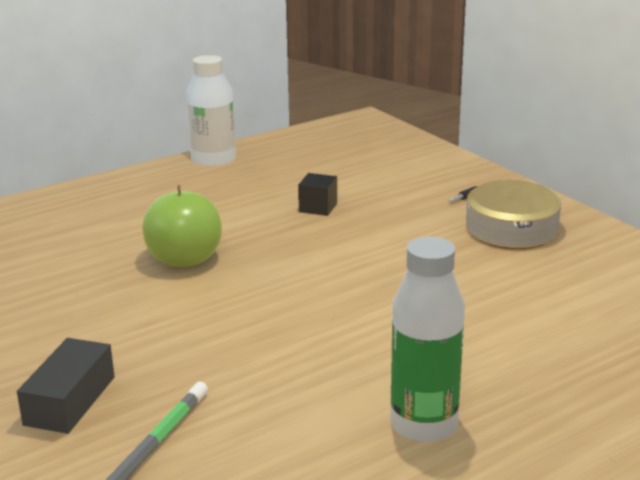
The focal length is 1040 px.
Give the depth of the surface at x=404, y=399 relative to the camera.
around 26.8 in
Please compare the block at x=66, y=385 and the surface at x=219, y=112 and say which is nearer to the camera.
the block at x=66, y=385
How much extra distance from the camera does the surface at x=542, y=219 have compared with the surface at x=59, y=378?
around 8.3 in
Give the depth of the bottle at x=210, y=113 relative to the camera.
around 42.8 in
